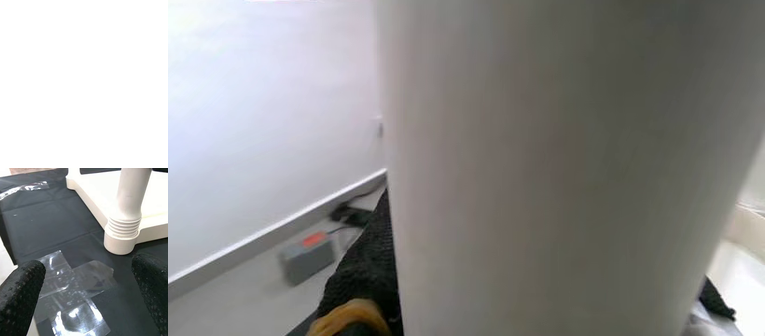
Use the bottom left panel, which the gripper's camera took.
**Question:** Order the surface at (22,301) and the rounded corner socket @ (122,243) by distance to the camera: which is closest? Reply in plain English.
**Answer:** Comparing the surface at (22,301) with the rounded corner socket @ (122,243), the nearer to the camera is the surface at (22,301).

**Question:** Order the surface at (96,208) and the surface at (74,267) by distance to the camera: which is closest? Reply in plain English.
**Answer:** Comparing the surface at (96,208) with the surface at (74,267), the nearer to the camera is the surface at (74,267).

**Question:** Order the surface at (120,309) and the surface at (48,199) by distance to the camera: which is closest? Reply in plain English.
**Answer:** Comparing the surface at (120,309) with the surface at (48,199), the nearer to the camera is the surface at (120,309).

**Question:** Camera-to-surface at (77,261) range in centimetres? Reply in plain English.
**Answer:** The distance between the lens and the surface at (77,261) is 25.4 centimetres.

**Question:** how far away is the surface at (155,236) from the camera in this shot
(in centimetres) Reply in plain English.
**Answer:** Seen from the camera, the surface at (155,236) lies at a depth of 27.4 centimetres.

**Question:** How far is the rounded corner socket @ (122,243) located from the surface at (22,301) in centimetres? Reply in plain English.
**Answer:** Taking depth into account, the rounded corner socket @ (122,243) and the surface at (22,301) are 20.3 centimetres apart.

